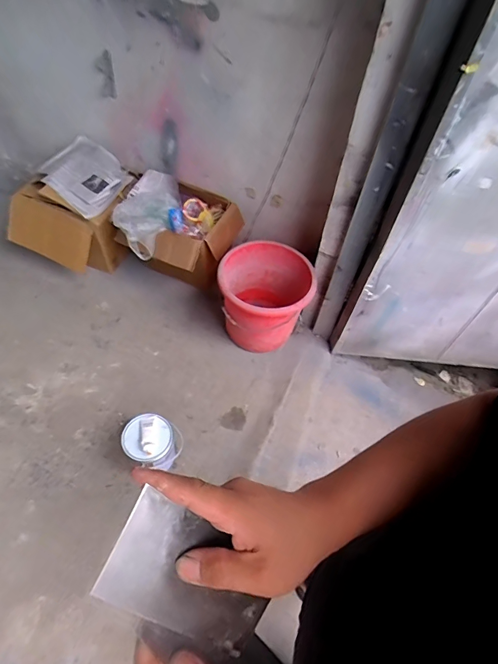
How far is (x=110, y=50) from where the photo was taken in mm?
1527

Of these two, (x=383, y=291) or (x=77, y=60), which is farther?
(x=77, y=60)

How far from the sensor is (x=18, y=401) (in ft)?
4.747

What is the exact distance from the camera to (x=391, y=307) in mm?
1459

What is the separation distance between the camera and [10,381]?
4.908ft

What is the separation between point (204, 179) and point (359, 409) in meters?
1.254

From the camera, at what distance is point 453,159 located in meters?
0.969

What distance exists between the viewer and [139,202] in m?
1.570

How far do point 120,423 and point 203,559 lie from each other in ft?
4.154

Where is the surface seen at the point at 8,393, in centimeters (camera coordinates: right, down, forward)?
(-91.1, 23.5, 145.8)

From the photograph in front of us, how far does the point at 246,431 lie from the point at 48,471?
2.253 ft

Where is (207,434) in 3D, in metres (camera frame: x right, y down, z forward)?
(-0.153, 0.382, 1.427)

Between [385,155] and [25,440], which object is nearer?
[385,155]

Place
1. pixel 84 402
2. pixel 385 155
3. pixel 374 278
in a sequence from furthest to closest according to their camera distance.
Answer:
pixel 84 402, pixel 374 278, pixel 385 155

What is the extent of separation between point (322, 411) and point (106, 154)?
151.3cm

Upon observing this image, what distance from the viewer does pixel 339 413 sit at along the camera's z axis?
1547 millimetres

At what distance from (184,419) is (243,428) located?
0.746 ft

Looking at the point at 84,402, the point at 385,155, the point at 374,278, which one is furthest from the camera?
the point at 84,402

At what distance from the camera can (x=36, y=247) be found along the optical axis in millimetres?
1801

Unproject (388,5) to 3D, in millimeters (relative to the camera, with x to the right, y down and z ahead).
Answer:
(346, -806, 950)

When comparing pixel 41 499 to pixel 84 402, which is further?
pixel 84 402

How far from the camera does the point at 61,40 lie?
158.2 centimetres

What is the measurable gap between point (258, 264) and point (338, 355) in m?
0.548
